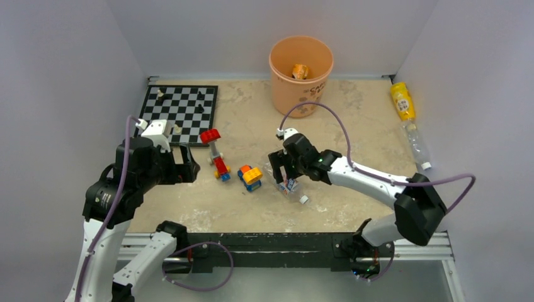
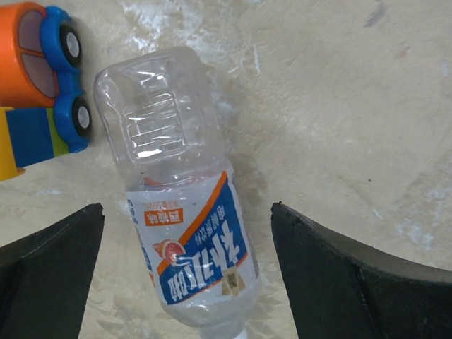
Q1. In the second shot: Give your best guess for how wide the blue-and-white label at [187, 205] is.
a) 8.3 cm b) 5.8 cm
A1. b

